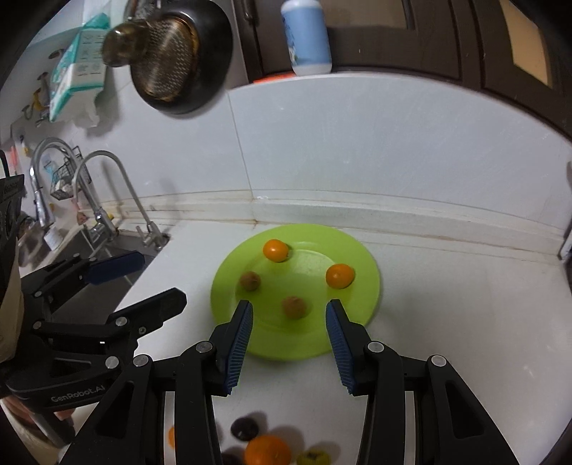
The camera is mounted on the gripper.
Is pixel (294, 220) or pixel (261, 361) the nearer one? pixel (261, 361)
Which one is farther, camera-wise: pixel (316, 396) or pixel (315, 198)? pixel (315, 198)
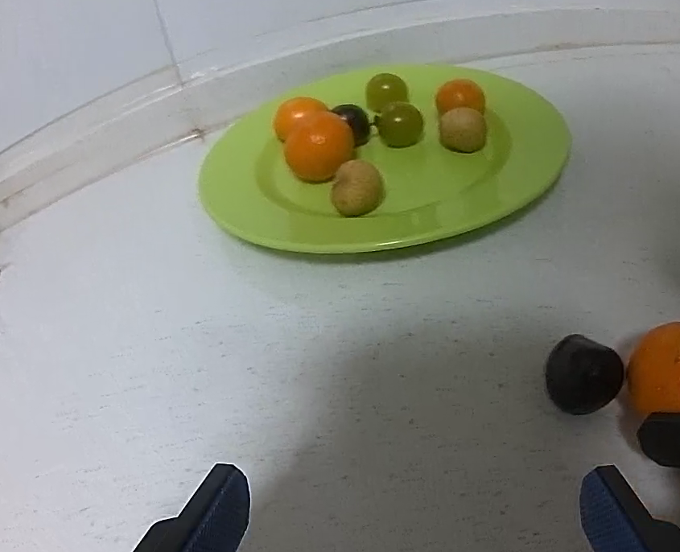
Is pixel (39, 117) or pixel (228, 541) the nearer one? pixel (228, 541)
Which one is farther, camera-wise: pixel (555, 431) or pixel (85, 273)? pixel (85, 273)
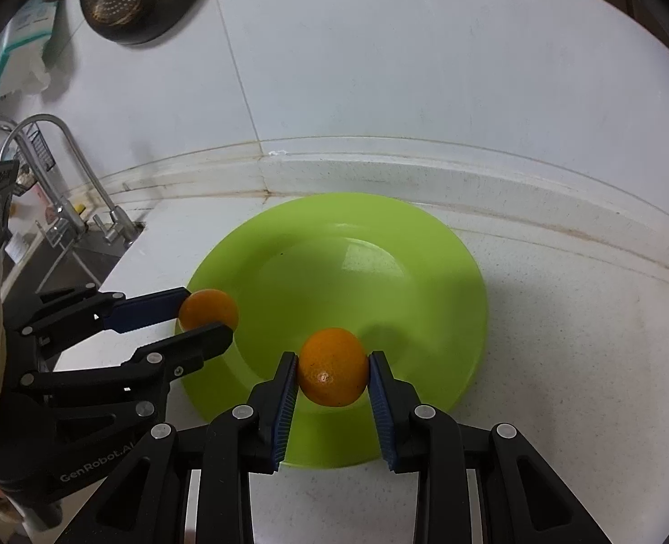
Is pixel (241, 427) or pixel (156, 286) the nearer one? pixel (241, 427)
Which one is farther, camera-wise: pixel (181, 196) or pixel (466, 80)? pixel (181, 196)
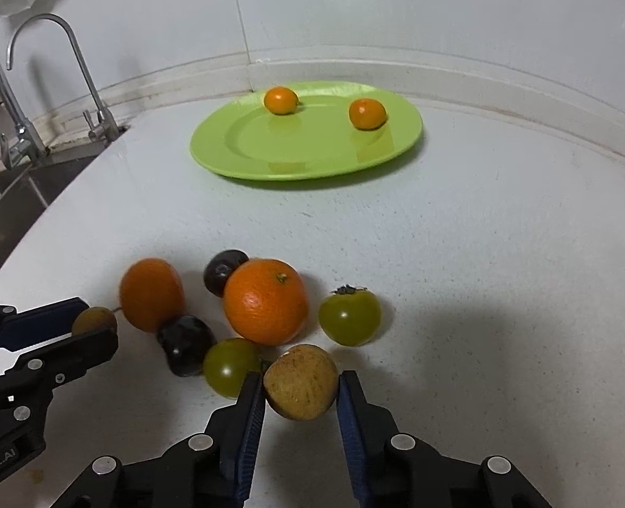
Is pixel (238, 232) or pixel (271, 272) the nearer one? pixel (271, 272)
Which one is farther, camera-wise: pixel (347, 115) or pixel (176, 239)? pixel (347, 115)
